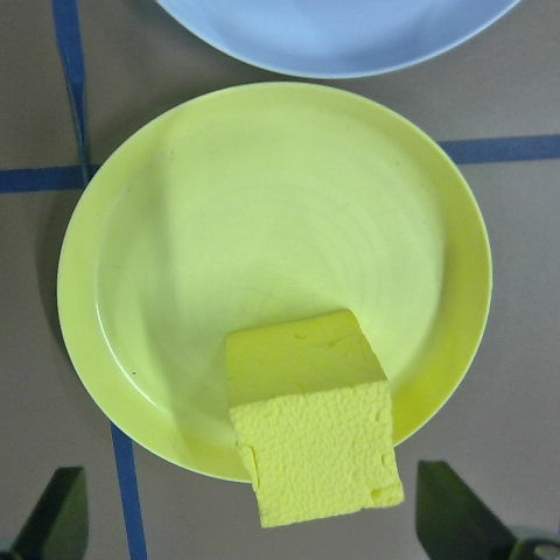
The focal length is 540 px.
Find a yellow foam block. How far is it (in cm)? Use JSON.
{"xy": [314, 417], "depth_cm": 20.1}
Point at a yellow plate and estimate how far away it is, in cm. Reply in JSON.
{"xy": [274, 268], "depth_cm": 25.0}
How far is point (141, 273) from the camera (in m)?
0.247
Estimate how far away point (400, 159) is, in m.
0.228
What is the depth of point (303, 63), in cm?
21.1
